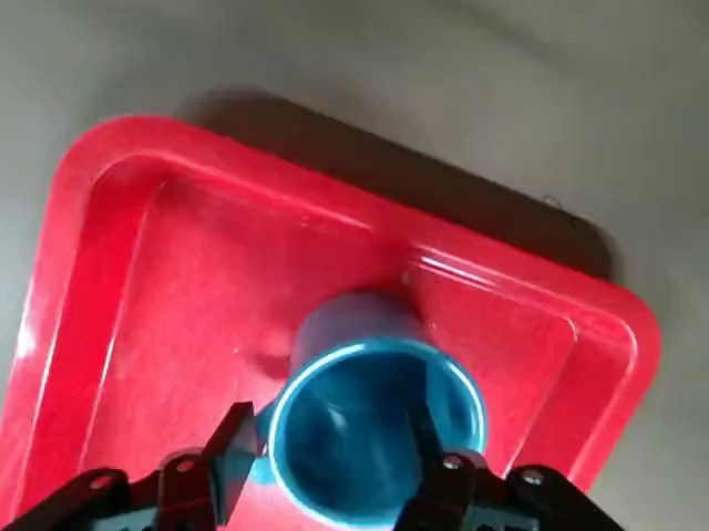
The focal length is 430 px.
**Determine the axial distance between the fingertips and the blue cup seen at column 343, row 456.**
0.7 in

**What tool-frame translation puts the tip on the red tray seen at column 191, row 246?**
left by 2.6 in, up by 2.3 in, forward by 1.7 in

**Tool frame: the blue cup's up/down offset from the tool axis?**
down by 1.0 in

